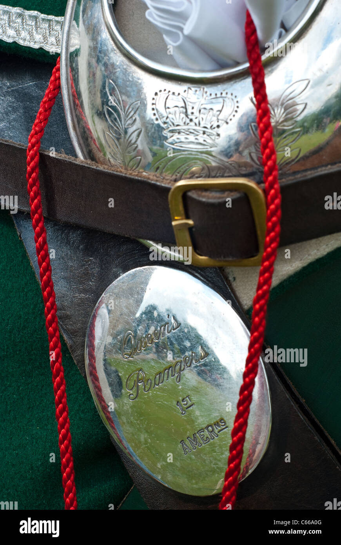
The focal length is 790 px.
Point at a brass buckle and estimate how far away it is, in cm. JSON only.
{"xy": [187, 222], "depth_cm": 28.0}
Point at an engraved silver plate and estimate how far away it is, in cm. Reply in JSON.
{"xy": [174, 377], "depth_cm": 30.9}
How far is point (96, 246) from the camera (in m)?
0.337
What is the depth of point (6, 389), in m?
0.374
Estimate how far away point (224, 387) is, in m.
0.300
